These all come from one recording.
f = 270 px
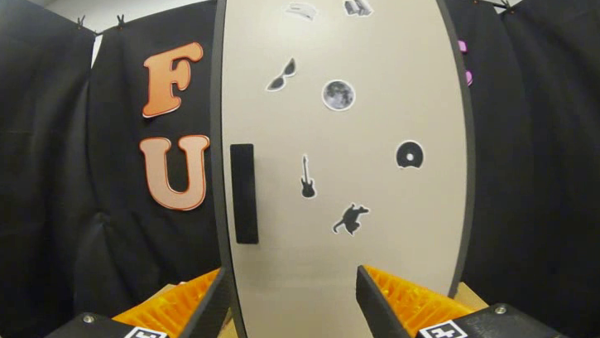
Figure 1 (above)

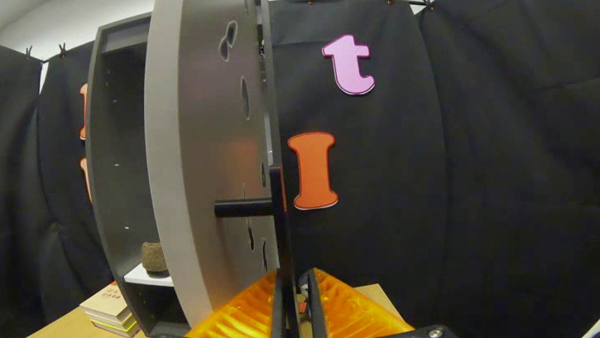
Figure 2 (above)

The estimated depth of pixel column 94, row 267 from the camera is 0.848 m.
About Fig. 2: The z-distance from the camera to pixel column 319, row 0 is 0.946 m.
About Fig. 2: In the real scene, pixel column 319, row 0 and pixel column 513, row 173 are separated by 1.085 m, point to point.
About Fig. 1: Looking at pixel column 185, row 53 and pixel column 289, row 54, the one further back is pixel column 185, row 53.
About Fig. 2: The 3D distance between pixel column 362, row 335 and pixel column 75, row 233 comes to 1.253 m.
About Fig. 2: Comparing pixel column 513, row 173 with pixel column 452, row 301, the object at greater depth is pixel column 452, row 301.
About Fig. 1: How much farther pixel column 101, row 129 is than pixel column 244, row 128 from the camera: 0.592 m.
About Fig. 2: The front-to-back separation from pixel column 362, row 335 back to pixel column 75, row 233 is 0.753 m.
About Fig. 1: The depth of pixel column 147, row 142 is 0.938 m.
